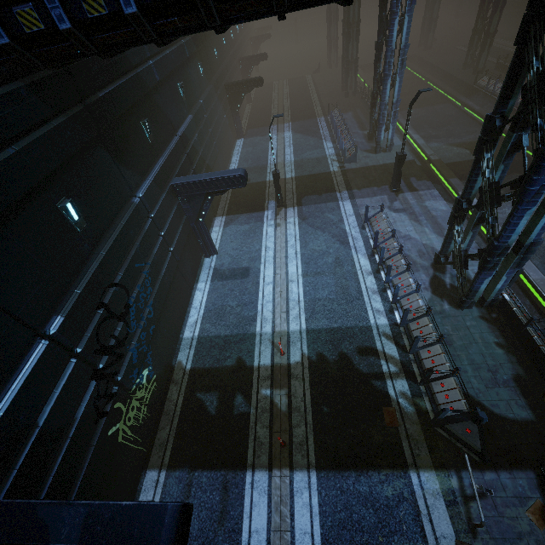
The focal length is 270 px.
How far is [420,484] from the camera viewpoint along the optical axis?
26.2 ft

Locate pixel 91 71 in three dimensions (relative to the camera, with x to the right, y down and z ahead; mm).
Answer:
(-5639, -6250, 8492)

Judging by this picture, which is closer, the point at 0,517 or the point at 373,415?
the point at 0,517

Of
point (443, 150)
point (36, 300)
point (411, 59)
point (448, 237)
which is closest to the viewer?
point (36, 300)

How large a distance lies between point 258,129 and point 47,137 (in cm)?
2644

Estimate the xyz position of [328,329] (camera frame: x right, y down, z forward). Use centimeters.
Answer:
(243, 250, 1187)

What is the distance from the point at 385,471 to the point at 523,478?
3.71 metres

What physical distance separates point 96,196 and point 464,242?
1450cm

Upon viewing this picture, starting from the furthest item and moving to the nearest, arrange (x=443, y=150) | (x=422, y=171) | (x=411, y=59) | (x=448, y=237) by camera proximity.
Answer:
(x=411, y=59) → (x=443, y=150) → (x=422, y=171) → (x=448, y=237)

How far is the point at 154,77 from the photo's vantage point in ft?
40.7

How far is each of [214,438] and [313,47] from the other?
71551 mm

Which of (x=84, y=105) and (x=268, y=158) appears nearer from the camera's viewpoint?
(x=84, y=105)

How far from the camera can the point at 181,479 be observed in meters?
9.02

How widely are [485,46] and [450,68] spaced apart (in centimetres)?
507

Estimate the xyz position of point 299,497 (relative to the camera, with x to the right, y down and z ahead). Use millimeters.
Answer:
(809, 6793, 8219)

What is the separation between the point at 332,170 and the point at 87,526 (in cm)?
2190

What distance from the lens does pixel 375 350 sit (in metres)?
10.9

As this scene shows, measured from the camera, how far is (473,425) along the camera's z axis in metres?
8.16

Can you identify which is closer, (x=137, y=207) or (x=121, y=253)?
(x=121, y=253)

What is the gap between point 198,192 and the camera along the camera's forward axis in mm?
13227

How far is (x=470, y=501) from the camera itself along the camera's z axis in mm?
7559

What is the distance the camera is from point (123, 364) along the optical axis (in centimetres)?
875

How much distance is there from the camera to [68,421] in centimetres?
660
